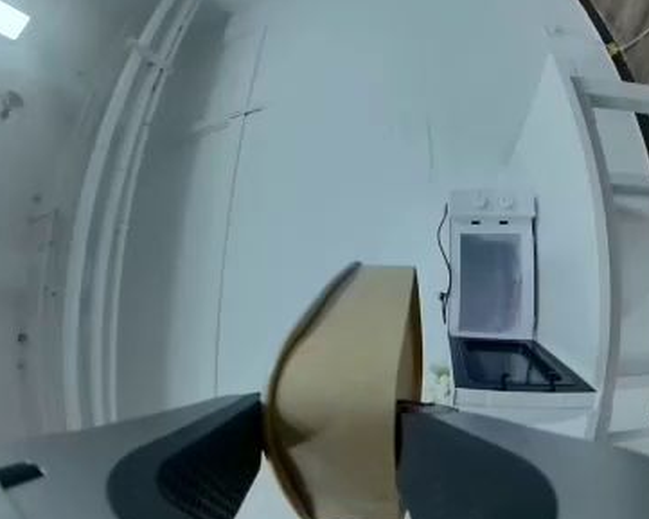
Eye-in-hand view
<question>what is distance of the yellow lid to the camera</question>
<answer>No yellow lid in view, so I can't say.</answer>
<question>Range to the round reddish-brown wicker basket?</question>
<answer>I don't see the round reddish-brown wicker basket anywhere in the frame.</answer>
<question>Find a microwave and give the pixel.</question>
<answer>column 491, row 282</answer>
